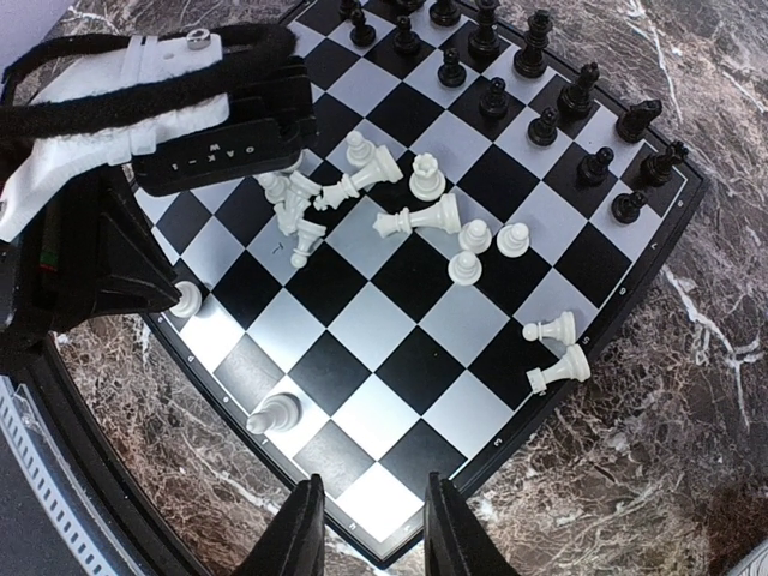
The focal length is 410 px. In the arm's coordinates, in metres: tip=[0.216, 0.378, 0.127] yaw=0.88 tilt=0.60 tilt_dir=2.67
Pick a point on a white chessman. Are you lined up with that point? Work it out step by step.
White chessman: pixel (571, 366)
Going straight down, the gripper lands at: (405, 425)
Gap right in the picture ≈ 0.076 m
Gap up in the picture ≈ 0.027 m
Picture right, in the arm's axes = (cos(yaw), sin(yaw)) = (cos(0.88), sin(0.88)) = (0.637, 0.771)
Picture up, in the arm's axes = (-sin(yaw), cos(yaw)) = (-0.771, 0.637)
Move = gap right * picture right + gap up * picture up = 0.076 * (0.637, 0.771) + 0.027 * (-0.771, 0.637) = (0.028, 0.076) m
Target = tip + move = (0.216, 0.378) + (0.028, 0.076) = (0.244, 0.454) m
Length of the move = sqrt(0.028^2 + 0.076^2) = 0.081 m
Lined up (within 0.02 m)? 0.081 >= 0.02, so no
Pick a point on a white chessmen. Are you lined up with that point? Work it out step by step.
White chessmen: pixel (427, 180)
Going straight down, the gripper lands at: (405, 425)
Gap right in the picture ≈ 0.013 m
Gap up in the picture ≈ 0.116 m
Picture right, in the arm's axes = (cos(yaw), sin(yaw)) = (cos(0.88), sin(0.88)) = (0.637, 0.771)
Picture up, in the arm's axes = (-sin(yaw), cos(yaw)) = (-0.771, 0.637)
Move = gap right * picture right + gap up * picture up = 0.013 * (0.637, 0.771) + 0.116 * (-0.771, 0.637) = (-0.081, 0.084) m
Target = tip + move = (0.216, 0.378) + (-0.081, 0.084) = (0.135, 0.462) m
Length of the move = sqrt((-0.081)^2 + 0.084^2) = 0.117 m
Lined up (within 0.02 m)? 0.117 >= 0.02, so no
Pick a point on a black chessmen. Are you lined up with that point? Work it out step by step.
Black chessmen: pixel (633, 123)
Going straight down, the gripper lands at: (405, 425)
Gap right in the picture ≈ 0.125 m
Gap up in the picture ≈ 0.147 m
Picture right, in the arm's axes = (cos(yaw), sin(yaw)) = (cos(0.88), sin(0.88)) = (0.637, 0.771)
Picture up, in the arm's axes = (-sin(yaw), cos(yaw)) = (-0.771, 0.637)
Move = gap right * picture right + gap up * picture up = 0.125 * (0.637, 0.771) + 0.147 * (-0.771, 0.637) = (-0.034, 0.190) m
Target = tip + move = (0.216, 0.378) + (-0.034, 0.190) = (0.182, 0.568) m
Length of the move = sqrt((-0.034)^2 + 0.190^2) = 0.193 m
Lined up (within 0.02 m)? 0.193 >= 0.02, so no
